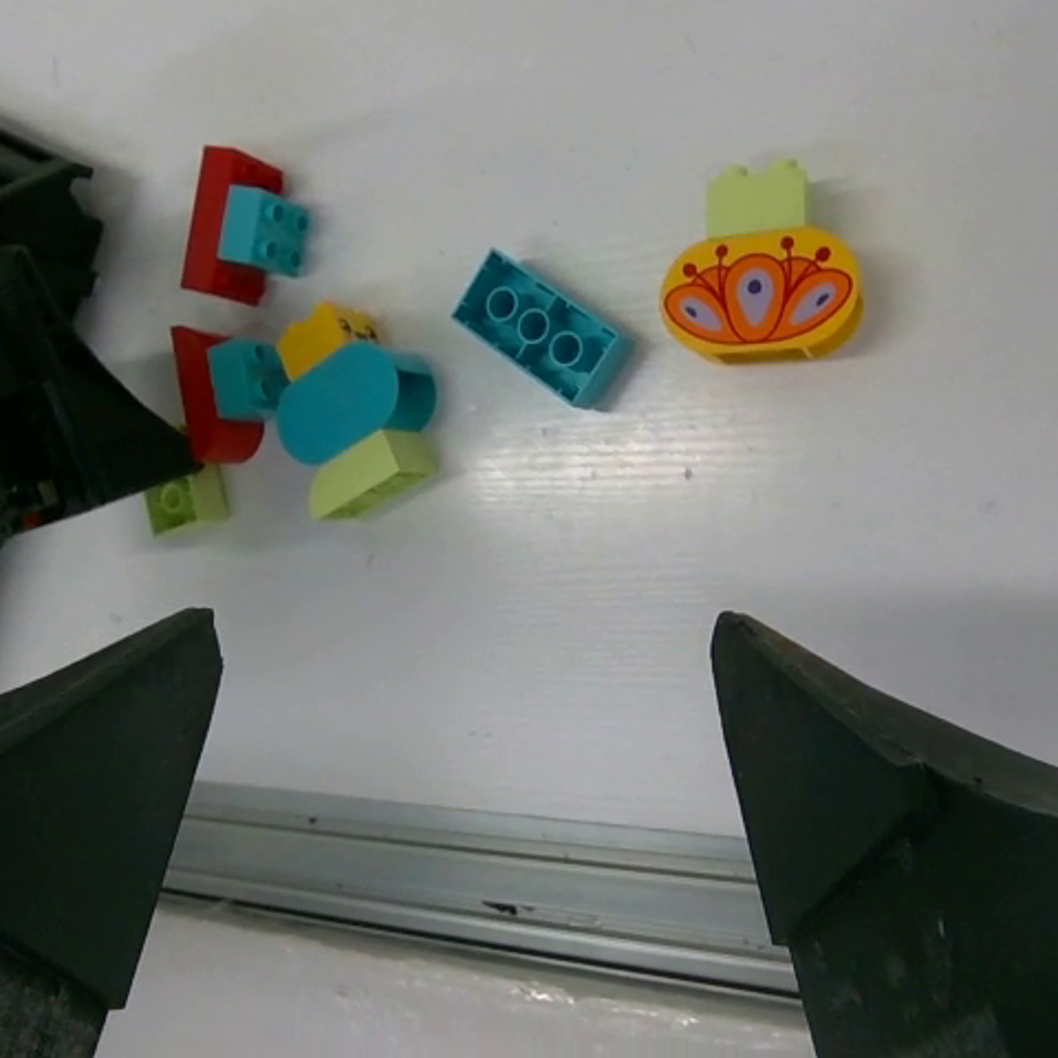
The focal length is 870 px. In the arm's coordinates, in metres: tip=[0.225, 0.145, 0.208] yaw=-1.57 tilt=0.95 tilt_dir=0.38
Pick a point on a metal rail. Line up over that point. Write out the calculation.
Metal rail: at (477, 871)
Going straight down, the gripper lands at: (723, 568)
Error right in the image ≈ -0.108 m
Error up in the image ≈ -0.139 m
Image right, in the arm's axes = (cos(yaw), sin(yaw)) = (cos(-1.57), sin(-1.57)) = (0.001, -1.000)
Image up, in the arm's axes = (-sin(yaw), cos(yaw)) = (1.000, 0.001)
Move = error right × image right + error up × image up = -0.108 × (0.001, -1.000) + (-0.139) × (1.000, 0.001) = (-0.139, 0.108) m
Goal = tip + move = (0.225, 0.145) + (-0.139, 0.108) = (0.086, 0.253) m
Distance to move = √((-0.139)² + 0.108²) = 0.176 m
Lined up already (within 0.02 m)? 0.176 ≥ 0.02, so no
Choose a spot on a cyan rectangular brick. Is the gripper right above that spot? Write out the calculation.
Cyan rectangular brick: at (536, 327)
Going straight down, the gripper lands at: (723, 568)
Error right in the image ≈ -0.067 m
Error up in the image ≈ 0.091 m
Image right, in the arm's axes = (cos(yaw), sin(yaw)) = (cos(-1.57), sin(-1.57)) = (0.001, -1.000)
Image up, in the arm's axes = (-sin(yaw), cos(yaw)) = (1.000, 0.001)
Move = error right × image right + error up × image up = -0.067 × (0.001, -1.000) + 0.091 × (1.000, 0.001) = (0.091, 0.067) m
Goal = tip + move = (0.225, 0.145) + (0.091, 0.067) = (0.316, 0.212) m
Distance to move = √(0.091² + 0.067²) = 0.113 m
Lined up (within 0.02 m)? 0.113 ≥ 0.02, so no
